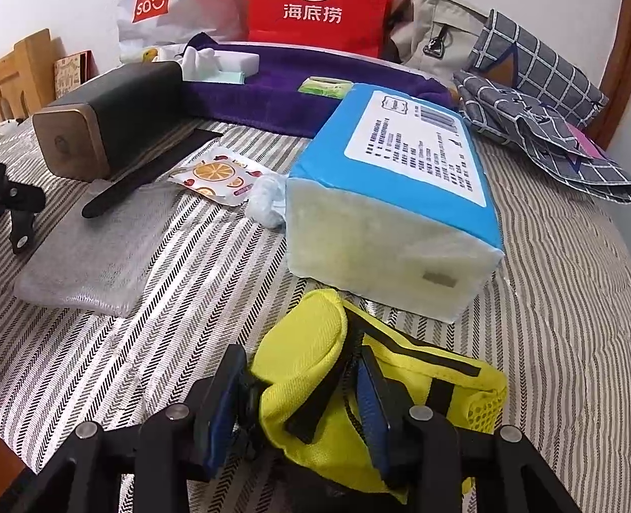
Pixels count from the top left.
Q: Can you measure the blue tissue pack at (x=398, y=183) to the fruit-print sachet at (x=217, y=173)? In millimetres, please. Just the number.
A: 128
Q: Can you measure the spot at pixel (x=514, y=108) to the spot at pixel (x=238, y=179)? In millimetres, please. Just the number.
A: 288
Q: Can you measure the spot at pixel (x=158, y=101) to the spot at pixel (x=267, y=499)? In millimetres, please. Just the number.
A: 281
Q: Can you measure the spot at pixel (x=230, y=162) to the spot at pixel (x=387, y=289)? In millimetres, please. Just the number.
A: 145
